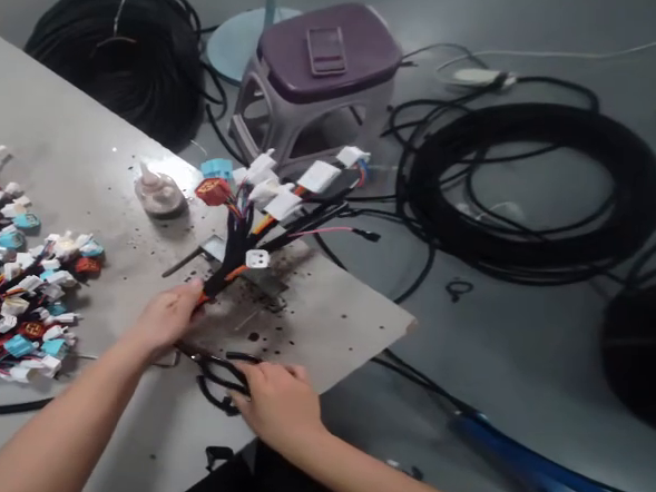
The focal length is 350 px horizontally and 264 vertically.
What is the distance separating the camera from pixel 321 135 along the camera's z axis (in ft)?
5.10

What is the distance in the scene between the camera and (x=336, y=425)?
127.6cm

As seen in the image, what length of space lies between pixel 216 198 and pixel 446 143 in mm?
1309

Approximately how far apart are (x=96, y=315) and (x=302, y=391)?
303 millimetres

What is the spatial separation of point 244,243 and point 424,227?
1136 mm

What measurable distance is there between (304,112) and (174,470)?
106.3 cm

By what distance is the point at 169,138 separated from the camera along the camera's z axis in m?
1.19

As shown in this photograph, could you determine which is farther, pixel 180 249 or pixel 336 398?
pixel 336 398

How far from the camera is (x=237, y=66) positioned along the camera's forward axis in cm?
148.2

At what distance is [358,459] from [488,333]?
1168mm

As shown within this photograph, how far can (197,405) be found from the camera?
0.43m

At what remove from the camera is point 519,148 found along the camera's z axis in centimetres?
155.3

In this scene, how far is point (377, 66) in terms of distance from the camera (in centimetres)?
96.3

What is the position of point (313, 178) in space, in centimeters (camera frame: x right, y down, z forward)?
(-1.4, -6.7, 29.4)

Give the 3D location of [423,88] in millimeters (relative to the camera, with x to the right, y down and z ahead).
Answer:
(284, -732, 1572)

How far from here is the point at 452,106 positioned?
1.58 metres

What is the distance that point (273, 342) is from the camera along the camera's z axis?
0.48 metres

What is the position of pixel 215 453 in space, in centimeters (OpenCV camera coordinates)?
(-13.2, 35.8, 41.7)

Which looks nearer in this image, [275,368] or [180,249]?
[275,368]

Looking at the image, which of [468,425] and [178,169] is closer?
[178,169]

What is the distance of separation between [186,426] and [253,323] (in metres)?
0.20
